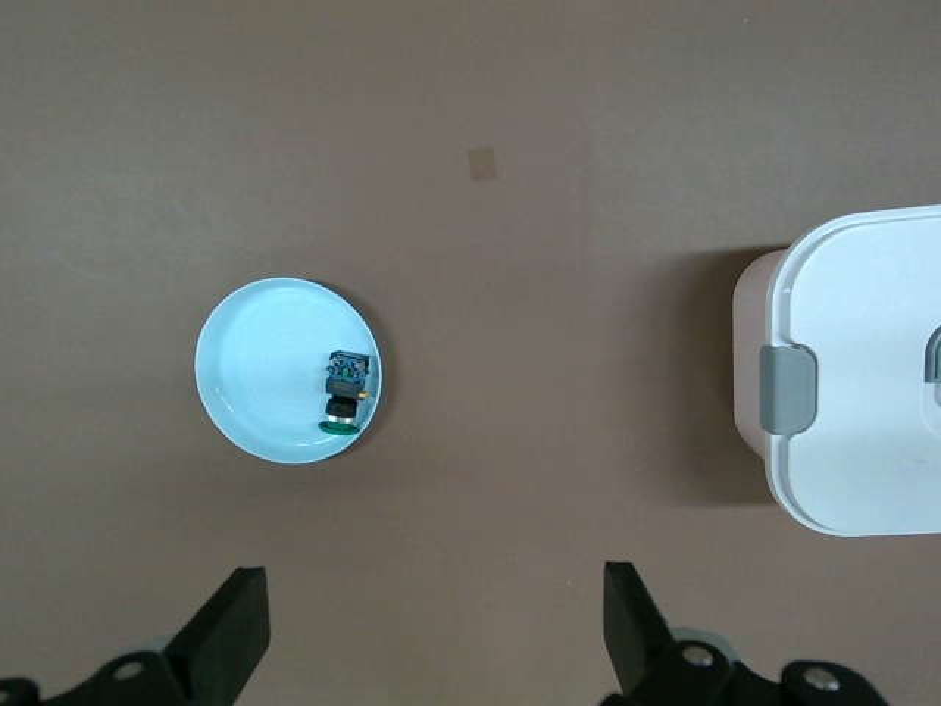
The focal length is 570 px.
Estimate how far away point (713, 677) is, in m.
0.098
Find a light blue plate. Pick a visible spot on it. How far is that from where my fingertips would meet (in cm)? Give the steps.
Where the fingertips would meet: pixel (439, 574), depth ≈ 16.4 cm
Light blue plate: pixel (269, 339), depth ≈ 56.9 cm
Forward = object depth - fingertip depth = 56.9 - 16.4 = 40.5 cm
Right of the fingertips ≈ -19.5 cm
Down from the fingertips ≈ -8.3 cm
Straight-line distance = √(forward² + right² + down²) = √(40.5² + (-19.5)² + (-8.3)²) = 45.7 cm
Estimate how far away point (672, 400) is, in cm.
56.3
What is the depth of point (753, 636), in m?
0.598
